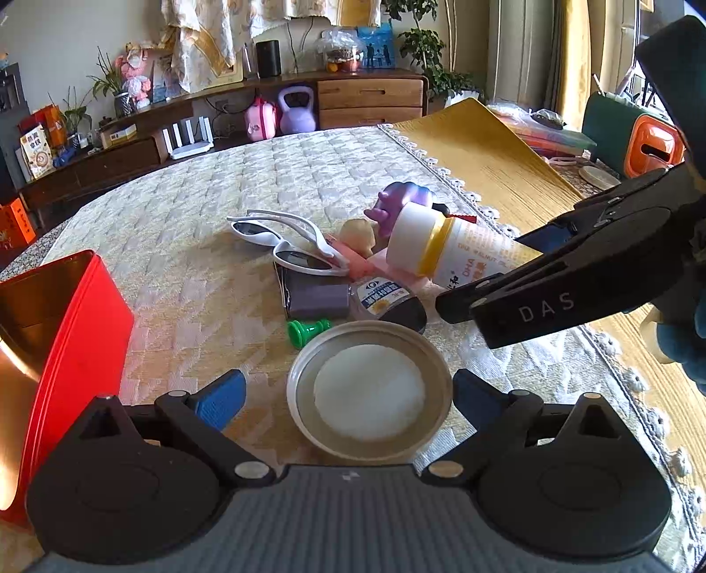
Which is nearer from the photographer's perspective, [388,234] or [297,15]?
[388,234]

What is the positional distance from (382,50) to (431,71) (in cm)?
32.9

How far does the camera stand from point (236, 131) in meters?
1.607

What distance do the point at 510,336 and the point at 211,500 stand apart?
0.362ft

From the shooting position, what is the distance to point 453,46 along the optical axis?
1.270 metres

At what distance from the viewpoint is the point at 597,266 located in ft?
0.263

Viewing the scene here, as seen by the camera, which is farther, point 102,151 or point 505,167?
point 102,151

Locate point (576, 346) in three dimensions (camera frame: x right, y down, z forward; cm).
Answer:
(15.0, 3.5, 18.0)

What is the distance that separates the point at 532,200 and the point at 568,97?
134.3cm

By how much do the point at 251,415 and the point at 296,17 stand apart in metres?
1.757

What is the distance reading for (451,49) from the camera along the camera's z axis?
1.283 meters

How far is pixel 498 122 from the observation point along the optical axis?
0.437 m

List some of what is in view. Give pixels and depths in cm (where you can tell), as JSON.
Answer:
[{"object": "round lid", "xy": [368, 388], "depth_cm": 15.1}, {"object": "purple toy", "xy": [392, 200], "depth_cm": 23.2}, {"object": "small eye-drop bottle", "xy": [386, 300], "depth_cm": 19.5}, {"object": "green chess pawn", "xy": [306, 331]}, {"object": "open red tin box", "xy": [58, 334]}]

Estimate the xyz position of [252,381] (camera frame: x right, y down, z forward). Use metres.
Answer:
(-0.054, 0.049, 0.176)

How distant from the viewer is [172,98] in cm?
135.4

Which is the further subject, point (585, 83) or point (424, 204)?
point (585, 83)

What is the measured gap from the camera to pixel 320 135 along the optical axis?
0.492 meters

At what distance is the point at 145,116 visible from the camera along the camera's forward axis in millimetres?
1306
